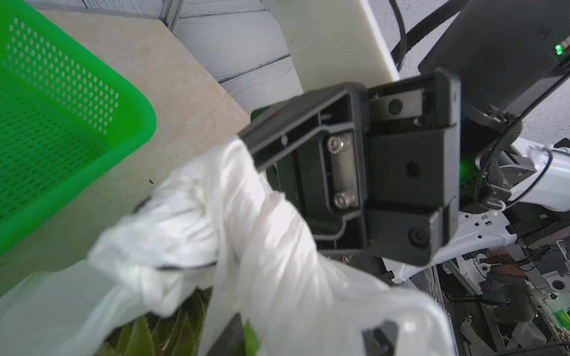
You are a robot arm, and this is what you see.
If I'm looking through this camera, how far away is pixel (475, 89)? 12.3 cm
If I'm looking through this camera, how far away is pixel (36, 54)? 31.5 cm
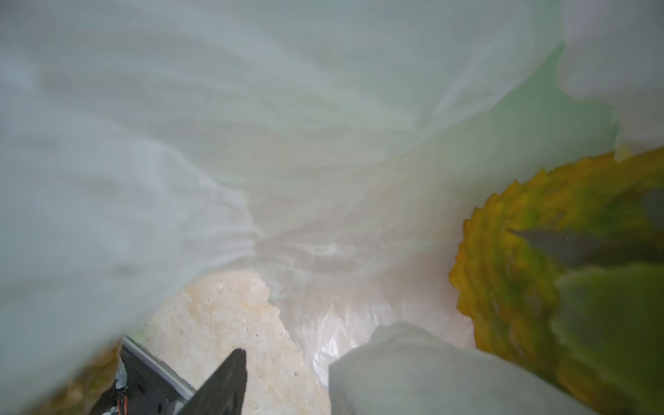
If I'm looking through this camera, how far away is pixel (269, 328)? 22.4 cm
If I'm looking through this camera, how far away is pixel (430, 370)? 6.9 cm
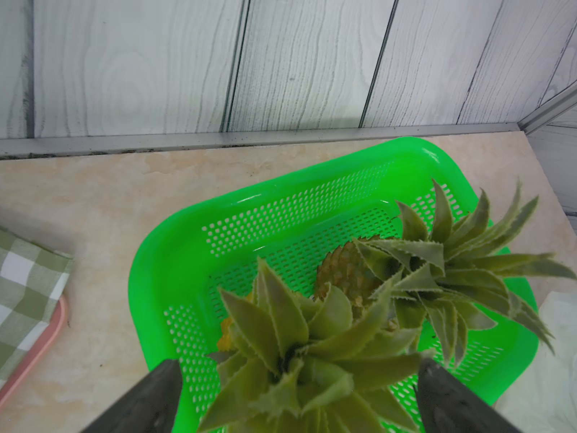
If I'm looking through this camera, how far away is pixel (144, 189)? 29.7 cm
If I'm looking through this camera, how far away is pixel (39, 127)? 27.1 cm
